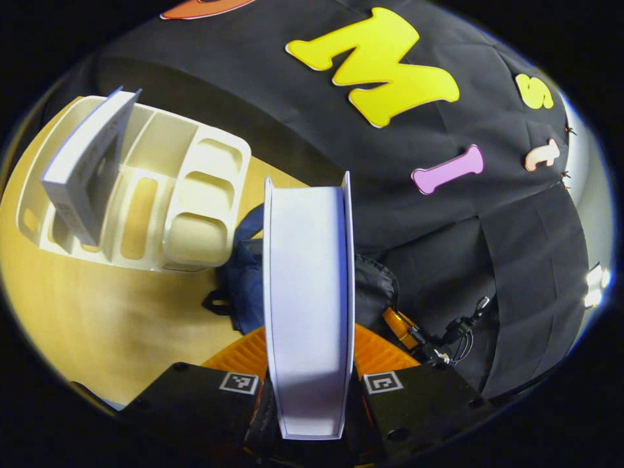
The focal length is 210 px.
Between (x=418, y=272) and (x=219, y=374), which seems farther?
(x=418, y=272)

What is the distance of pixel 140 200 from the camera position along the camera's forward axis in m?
0.27

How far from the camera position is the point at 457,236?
2.614 ft

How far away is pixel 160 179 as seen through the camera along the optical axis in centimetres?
30.7

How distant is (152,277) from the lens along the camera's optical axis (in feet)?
0.87

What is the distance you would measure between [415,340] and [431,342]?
0.115ft

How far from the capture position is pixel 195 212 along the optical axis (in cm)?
22.5

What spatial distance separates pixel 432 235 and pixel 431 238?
1.5 centimetres

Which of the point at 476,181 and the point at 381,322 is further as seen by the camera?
the point at 476,181

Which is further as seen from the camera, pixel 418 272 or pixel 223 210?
pixel 418 272

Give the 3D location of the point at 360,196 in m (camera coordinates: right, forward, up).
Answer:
(0.184, 0.755, 0.162)

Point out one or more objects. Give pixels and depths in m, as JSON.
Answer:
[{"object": "book", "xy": [307, 292], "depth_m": 0.094}]

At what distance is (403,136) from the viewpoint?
0.47 m

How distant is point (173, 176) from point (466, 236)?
110.5cm

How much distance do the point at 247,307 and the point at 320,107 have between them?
1.685 feet

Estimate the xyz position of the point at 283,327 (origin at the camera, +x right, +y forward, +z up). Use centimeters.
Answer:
(-1.4, 8.9, -5.1)

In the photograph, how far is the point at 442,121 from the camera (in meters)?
0.39

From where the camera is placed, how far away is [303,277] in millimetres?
95
